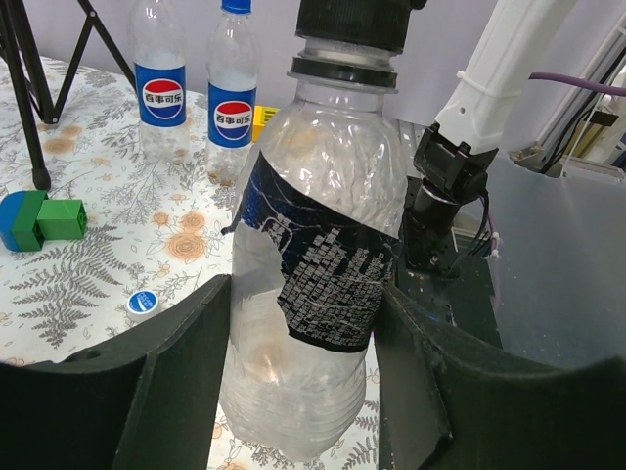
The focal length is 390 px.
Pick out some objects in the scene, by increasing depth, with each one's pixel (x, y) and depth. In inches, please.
white bottle cap: [142, 305], 14.5 in
green toy block: [25, 230], 15.2 in
green toy block: [57, 219], 15.8 in
black tripod: [19, 50], 18.8 in
yellow block: [262, 114], 24.9 in

